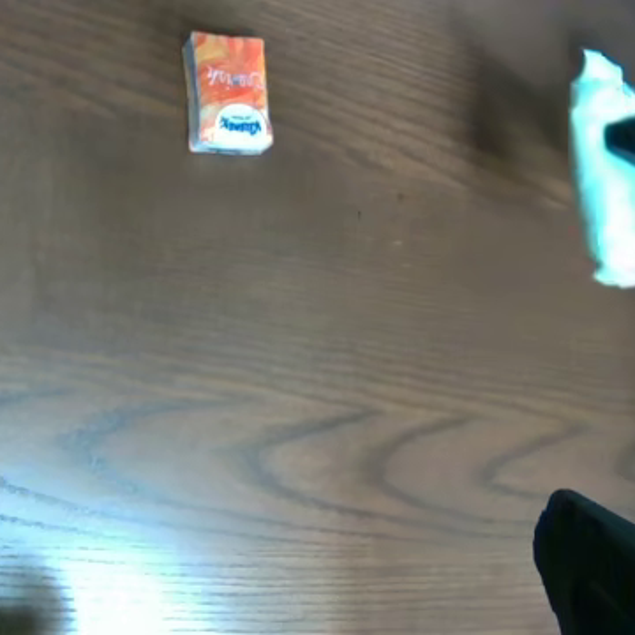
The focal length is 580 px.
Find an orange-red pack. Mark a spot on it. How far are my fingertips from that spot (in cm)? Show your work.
Where the fingertips would meet: at (256, 520), depth ≈ 9.5 cm
Orange-red pack: at (224, 60), depth ≈ 37.4 cm
Ahead = object depth − fingertip depth = 37.4 − 9.5 = 27.9 cm
Right of the fingertips ≈ -2.4 cm
Down from the fingertips ≈ -20.2 cm
Distance = √(ahead² + right² + down²) = √(27.9² + (-2.4)² + (-20.2)²) = 34.5 cm
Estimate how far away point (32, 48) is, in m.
0.37
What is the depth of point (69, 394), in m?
0.37
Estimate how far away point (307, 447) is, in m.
0.41
